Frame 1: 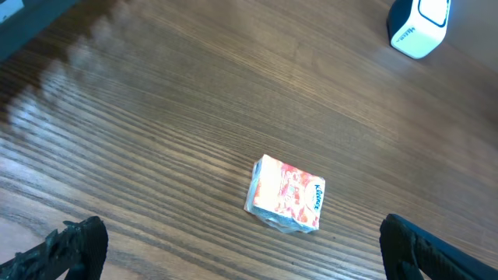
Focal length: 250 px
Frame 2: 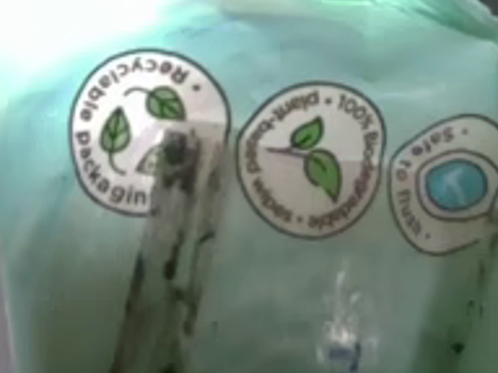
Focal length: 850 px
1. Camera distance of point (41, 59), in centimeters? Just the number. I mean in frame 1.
23.2
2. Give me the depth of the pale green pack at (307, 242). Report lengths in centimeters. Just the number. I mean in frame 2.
7.0
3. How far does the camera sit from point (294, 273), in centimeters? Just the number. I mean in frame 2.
7.0
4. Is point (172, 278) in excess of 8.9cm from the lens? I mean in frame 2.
No.
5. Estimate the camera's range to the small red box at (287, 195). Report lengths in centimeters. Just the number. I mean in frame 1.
23.8
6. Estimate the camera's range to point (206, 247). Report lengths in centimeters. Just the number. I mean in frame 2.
7.0
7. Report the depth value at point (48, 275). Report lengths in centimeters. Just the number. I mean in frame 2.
7.2
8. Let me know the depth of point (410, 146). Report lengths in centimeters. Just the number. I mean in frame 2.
7.1
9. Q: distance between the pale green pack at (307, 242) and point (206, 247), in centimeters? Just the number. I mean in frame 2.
0.8
